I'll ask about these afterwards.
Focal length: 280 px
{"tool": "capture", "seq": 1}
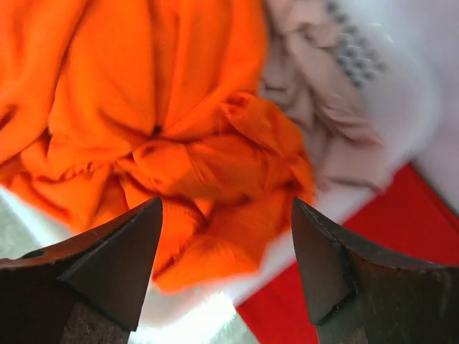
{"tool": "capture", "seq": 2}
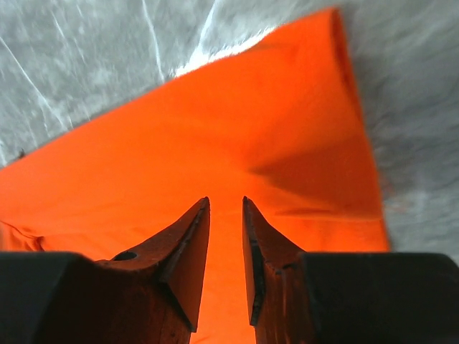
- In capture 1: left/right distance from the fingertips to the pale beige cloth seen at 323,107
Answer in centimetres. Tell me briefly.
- Estimate: 6.8 centimetres right.
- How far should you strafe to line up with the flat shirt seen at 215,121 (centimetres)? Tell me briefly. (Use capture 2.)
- Maybe 0.6 centimetres left.
